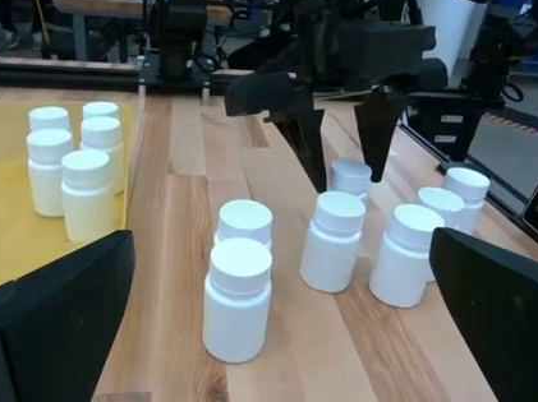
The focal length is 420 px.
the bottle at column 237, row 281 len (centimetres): 8
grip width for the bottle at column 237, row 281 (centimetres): 4
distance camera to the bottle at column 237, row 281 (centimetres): 23
